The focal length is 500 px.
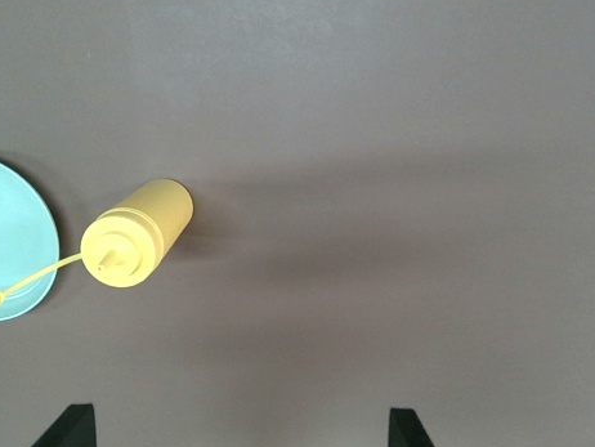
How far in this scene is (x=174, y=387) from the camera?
618 millimetres

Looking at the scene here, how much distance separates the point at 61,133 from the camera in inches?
21.06

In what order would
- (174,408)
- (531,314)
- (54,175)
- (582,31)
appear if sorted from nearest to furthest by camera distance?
(582,31), (54,175), (531,314), (174,408)

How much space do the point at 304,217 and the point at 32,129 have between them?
313mm

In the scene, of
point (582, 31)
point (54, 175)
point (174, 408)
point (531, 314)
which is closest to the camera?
point (582, 31)

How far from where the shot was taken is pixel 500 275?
570 millimetres

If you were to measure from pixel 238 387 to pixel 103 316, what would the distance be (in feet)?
0.62

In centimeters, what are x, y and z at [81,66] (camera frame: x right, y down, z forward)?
(-22.6, -16.5, 51.6)

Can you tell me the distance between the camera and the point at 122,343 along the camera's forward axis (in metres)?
0.60

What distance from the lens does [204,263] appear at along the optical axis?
1.877ft

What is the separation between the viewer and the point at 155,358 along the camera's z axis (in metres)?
0.61

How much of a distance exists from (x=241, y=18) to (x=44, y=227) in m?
0.32

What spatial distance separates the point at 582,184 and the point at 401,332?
0.26 meters

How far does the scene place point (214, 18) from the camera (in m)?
0.50

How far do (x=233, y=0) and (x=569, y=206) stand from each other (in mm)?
415

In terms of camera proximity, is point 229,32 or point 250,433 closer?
point 229,32

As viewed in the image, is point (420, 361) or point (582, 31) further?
point (420, 361)

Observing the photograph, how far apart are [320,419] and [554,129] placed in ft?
1.42

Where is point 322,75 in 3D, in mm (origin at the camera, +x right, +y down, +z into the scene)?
(25, -151, 515)

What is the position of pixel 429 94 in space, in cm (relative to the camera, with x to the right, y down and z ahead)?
(13.5, -13.2, 51.8)

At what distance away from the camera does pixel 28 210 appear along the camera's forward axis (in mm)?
551

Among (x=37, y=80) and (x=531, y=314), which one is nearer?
(x=37, y=80)

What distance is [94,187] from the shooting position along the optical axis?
1.807 feet
